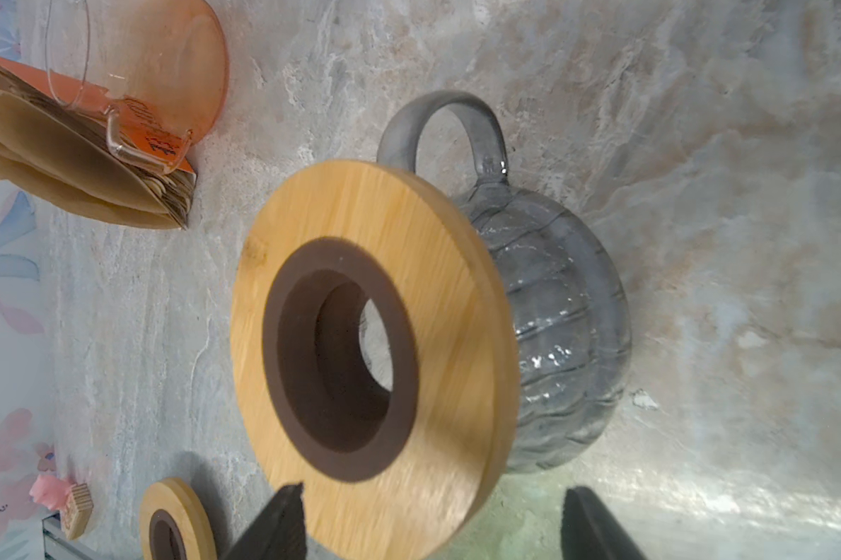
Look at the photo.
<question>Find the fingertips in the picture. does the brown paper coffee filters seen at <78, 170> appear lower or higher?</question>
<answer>higher</answer>
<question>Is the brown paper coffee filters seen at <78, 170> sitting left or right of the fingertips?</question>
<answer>left</answer>
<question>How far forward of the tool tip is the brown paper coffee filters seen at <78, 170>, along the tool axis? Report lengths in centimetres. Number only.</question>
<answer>26.0</answer>
